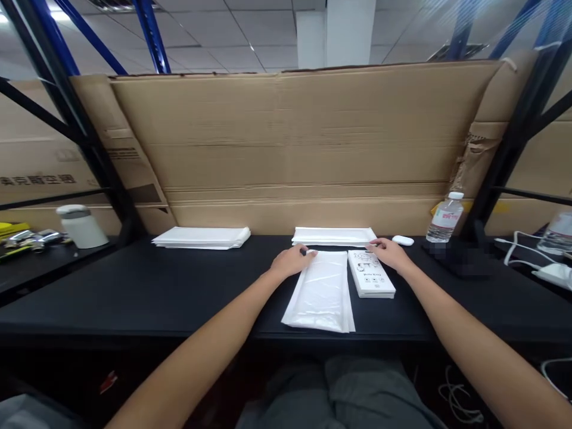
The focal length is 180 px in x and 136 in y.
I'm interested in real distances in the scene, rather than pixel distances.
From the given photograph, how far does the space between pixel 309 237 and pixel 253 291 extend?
0.899 ft

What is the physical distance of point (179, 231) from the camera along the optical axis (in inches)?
25.13

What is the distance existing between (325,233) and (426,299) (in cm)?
33.3

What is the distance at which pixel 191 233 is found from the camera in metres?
0.63

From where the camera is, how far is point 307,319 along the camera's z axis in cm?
30.3

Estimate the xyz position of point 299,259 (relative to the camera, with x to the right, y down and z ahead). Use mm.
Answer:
(34, 137, 428)

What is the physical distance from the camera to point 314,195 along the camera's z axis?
57.8 centimetres

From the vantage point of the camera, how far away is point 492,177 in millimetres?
447

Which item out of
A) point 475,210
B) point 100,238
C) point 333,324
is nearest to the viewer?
point 333,324

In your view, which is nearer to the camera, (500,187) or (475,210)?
(500,187)

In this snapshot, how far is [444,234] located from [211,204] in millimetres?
760

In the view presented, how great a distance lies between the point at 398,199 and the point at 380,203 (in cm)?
5.7

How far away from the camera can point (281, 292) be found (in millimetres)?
368

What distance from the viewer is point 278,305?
13.30 inches

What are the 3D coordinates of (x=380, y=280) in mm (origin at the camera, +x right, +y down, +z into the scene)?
(193, 179, 357)

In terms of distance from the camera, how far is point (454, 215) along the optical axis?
47.4 centimetres

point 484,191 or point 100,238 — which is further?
point 100,238

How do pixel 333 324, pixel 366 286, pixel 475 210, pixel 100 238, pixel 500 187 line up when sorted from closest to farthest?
pixel 333 324
pixel 366 286
pixel 500 187
pixel 475 210
pixel 100 238

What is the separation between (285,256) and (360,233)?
281 millimetres

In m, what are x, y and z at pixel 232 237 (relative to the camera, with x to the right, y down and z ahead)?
(-0.163, 0.093, 0.602)

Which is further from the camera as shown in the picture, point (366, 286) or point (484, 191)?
point (484, 191)

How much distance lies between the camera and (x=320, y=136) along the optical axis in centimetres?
49.4

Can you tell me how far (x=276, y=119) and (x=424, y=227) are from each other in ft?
2.10
